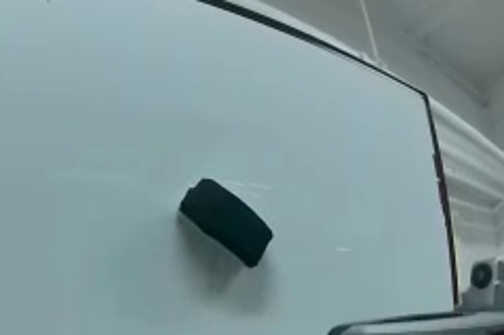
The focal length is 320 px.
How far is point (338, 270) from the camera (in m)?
0.47
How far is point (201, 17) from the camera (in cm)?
46.1
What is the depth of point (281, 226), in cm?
43.7
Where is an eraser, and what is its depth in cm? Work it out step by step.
Location: (228, 224)
Endpoints: (188, 190), (265, 249)
Span in pixels = sqrt((265 - 188)**2 + (249 - 190)**2) = 97 px
Real span ~ 11.3 cm
Distance from the camera = focal length * real span / span in pixels = 320 * 11.3 / 97 = 37.3 cm
